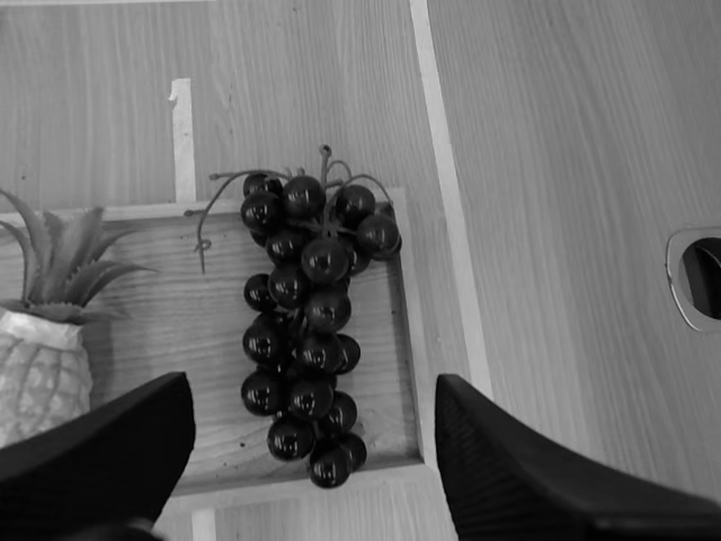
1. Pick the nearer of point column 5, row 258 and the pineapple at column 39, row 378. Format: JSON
{"value": "pineapple at column 39, row 378"}
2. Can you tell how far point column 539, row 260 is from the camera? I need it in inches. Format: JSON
{"value_in": 10.9}
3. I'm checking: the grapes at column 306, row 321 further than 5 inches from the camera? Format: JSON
{"value": true}
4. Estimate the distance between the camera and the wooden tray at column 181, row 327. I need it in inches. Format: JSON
{"value_in": 9.6}
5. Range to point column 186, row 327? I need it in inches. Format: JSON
{"value_in": 9.6}
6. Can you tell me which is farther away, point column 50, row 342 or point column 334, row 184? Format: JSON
{"value": "point column 334, row 184"}
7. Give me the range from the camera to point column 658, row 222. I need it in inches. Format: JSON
{"value_in": 11.4}
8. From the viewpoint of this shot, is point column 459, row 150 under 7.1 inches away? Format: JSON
{"value": false}
